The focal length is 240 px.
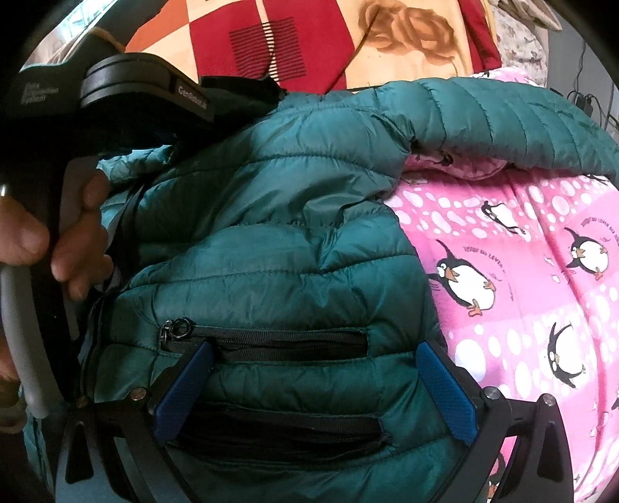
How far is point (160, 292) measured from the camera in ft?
0.39

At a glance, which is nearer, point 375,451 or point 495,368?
point 375,451

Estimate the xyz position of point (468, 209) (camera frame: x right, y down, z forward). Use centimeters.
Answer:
(14.7, -6.1, 18.3)

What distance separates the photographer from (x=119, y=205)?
6.21 inches

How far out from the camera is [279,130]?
139mm

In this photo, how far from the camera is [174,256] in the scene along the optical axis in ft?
0.50

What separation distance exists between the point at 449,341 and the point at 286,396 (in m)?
0.09

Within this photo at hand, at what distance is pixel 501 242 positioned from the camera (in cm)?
14.9

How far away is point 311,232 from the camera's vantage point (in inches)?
5.76

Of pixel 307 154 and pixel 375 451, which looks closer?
pixel 375 451

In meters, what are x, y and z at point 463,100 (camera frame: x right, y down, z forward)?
(0.118, -0.136, 0.120)

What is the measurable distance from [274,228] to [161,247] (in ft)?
0.29

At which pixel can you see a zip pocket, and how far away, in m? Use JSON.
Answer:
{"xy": [270, 343], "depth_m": 0.098}

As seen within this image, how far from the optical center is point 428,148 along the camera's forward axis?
0.14 metres

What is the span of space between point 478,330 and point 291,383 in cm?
10.5

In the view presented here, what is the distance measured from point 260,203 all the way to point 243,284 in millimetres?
57

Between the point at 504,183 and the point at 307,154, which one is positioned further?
the point at 504,183

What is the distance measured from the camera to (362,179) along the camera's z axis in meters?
0.14
